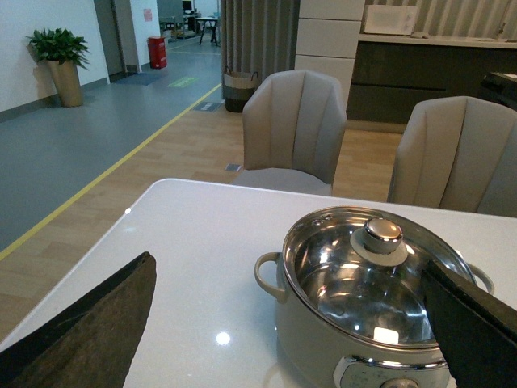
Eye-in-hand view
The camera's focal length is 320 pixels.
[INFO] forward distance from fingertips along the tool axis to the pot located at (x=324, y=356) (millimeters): 138
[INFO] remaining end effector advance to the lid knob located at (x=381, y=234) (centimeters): 23
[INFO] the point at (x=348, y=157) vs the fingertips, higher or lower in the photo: higher
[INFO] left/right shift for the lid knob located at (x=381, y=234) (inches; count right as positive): 5
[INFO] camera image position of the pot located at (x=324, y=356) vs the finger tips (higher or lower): lower
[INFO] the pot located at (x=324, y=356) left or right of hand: right
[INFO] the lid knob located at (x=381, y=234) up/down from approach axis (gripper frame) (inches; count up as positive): -6
